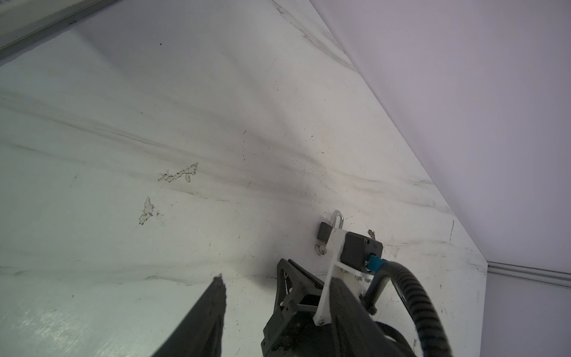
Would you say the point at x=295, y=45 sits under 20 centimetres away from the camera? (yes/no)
no
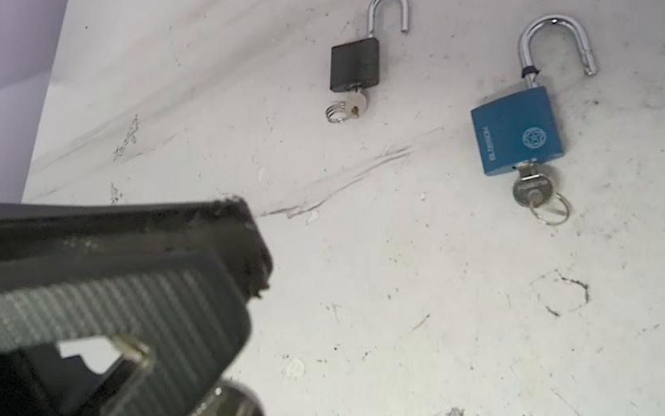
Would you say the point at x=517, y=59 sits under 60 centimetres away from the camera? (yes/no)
yes
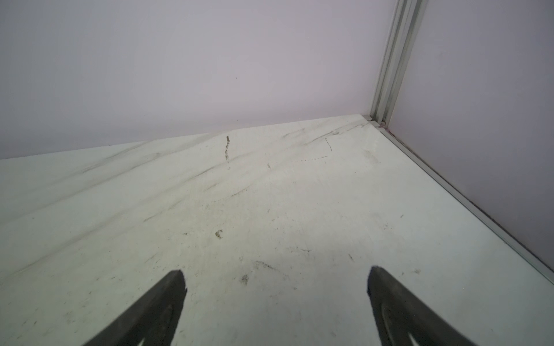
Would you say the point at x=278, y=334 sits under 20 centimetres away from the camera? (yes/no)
yes
